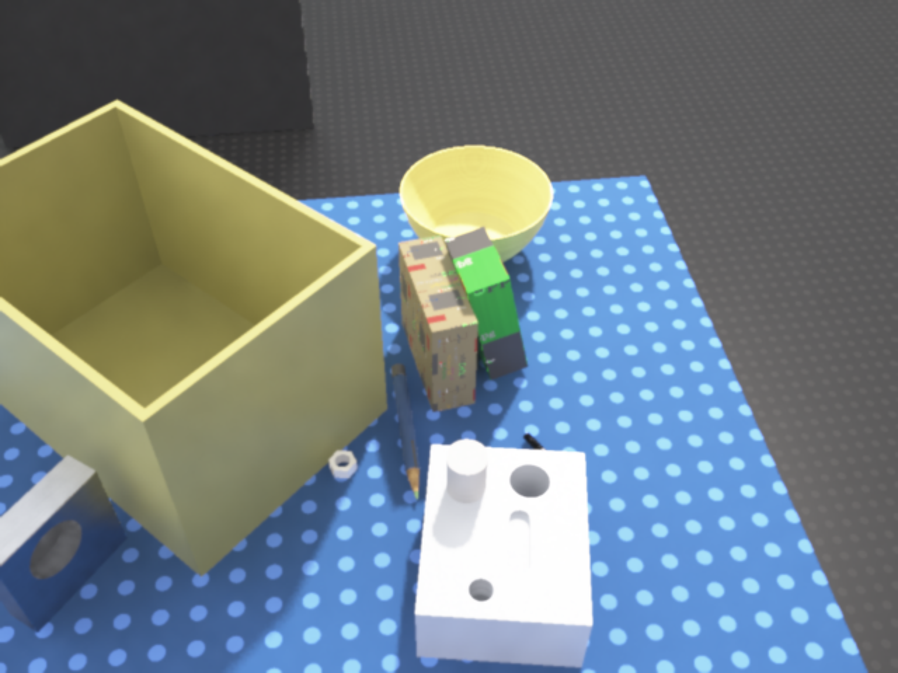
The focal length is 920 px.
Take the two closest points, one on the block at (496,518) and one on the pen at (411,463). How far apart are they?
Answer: Approximately 0.9cm
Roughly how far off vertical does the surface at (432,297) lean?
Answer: Approximately 90°
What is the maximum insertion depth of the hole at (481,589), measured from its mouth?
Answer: Approximately 1.9cm
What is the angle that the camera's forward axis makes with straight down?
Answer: Approximately 44°
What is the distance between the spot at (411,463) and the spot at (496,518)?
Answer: Approximately 9.5cm
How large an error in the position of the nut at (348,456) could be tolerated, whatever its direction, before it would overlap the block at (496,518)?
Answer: Approximately 5.4cm
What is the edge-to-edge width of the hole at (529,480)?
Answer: Approximately 2.5cm
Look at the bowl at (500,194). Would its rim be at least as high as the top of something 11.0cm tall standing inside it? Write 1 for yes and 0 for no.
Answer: 0
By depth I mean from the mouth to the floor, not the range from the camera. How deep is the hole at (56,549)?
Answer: Approximately 1.5cm
